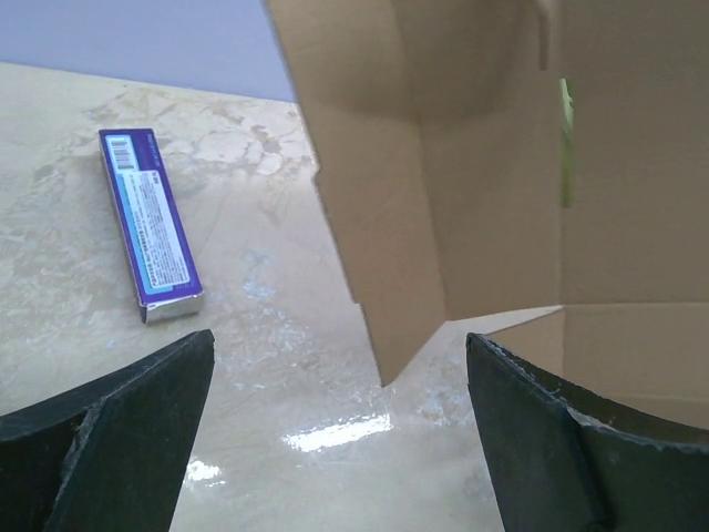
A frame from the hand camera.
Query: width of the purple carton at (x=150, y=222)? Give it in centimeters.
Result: I'd say 4.8 cm.
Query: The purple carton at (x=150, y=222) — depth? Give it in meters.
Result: About 0.371 m.
